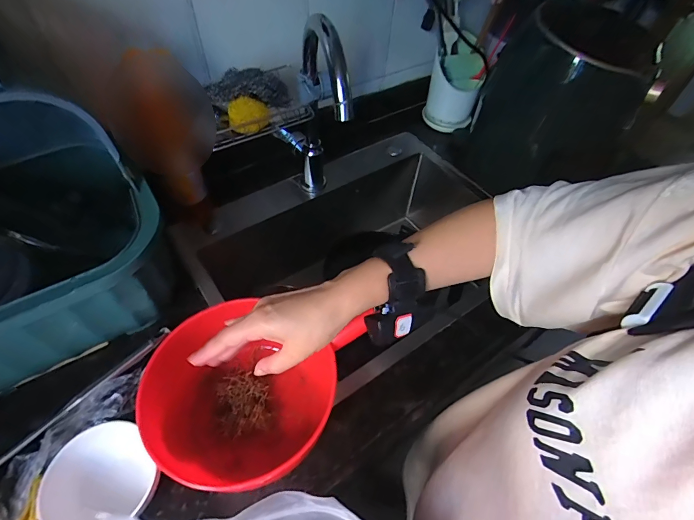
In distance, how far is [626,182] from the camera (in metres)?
0.285

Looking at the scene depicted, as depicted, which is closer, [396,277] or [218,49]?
[396,277]

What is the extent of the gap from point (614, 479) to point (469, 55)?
0.878 meters

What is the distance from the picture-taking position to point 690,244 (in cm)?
22.1

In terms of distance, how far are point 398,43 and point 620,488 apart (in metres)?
0.893

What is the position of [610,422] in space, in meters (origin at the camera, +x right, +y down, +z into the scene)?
(0.145, 0.089, 0.206)

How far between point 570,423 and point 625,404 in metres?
0.033

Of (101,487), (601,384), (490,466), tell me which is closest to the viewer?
(601,384)

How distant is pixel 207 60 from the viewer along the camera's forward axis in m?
0.615

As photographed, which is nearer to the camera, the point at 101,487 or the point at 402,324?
the point at 402,324

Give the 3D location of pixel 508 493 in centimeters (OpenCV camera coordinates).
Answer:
(10.7, 15.5, 24.8)

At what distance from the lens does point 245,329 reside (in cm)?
32.6

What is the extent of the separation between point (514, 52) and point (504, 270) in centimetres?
53.3

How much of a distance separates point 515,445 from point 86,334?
18.65 inches

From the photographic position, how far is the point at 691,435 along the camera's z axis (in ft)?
0.577

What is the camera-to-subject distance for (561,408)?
0.749 feet

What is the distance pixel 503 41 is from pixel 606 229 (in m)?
0.741

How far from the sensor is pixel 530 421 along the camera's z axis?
9.55 inches

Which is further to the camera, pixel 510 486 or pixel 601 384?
pixel 510 486

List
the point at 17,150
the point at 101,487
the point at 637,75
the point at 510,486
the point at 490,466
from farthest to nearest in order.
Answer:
the point at 637,75, the point at 17,150, the point at 101,487, the point at 490,466, the point at 510,486

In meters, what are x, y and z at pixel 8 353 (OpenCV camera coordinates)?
(-0.370, 0.103, 0.410)

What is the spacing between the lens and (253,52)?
2.156 feet

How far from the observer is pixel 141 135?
0.566m
